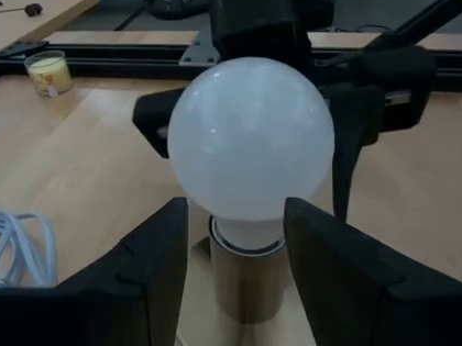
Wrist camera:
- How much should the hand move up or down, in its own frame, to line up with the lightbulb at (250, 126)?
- up 0.8 in
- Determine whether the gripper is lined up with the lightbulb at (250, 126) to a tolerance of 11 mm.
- no
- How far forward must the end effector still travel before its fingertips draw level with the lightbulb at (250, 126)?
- about 0.9 in
